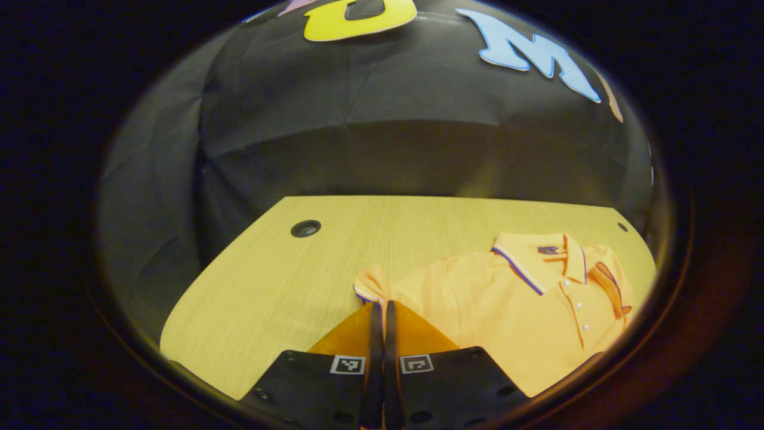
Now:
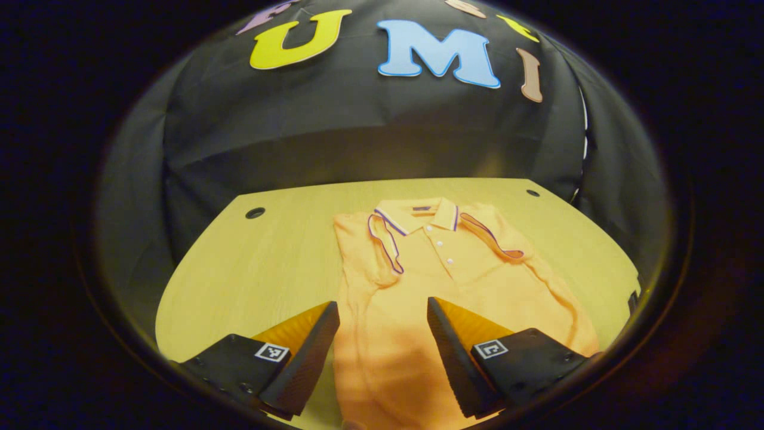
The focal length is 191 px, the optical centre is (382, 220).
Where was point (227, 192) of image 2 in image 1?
[274, 191]
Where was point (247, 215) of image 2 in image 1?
[295, 229]
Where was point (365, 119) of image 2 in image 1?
[472, 112]
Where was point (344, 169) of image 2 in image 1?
[438, 178]
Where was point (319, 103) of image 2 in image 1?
[408, 83]
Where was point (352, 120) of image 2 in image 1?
[455, 112]
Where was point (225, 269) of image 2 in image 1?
[249, 325]
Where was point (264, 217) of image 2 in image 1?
[319, 236]
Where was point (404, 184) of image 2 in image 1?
[513, 207]
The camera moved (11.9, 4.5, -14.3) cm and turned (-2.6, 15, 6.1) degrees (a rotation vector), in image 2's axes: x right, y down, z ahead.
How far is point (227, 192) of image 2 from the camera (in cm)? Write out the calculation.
In image 1: (274, 191)
Lens distortion: too large to triangulate
Depth by eye: about 53.1 cm
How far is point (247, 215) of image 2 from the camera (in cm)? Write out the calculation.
In image 1: (295, 229)
Lens distortion: too large to triangulate
Depth by eye: about 41.7 cm
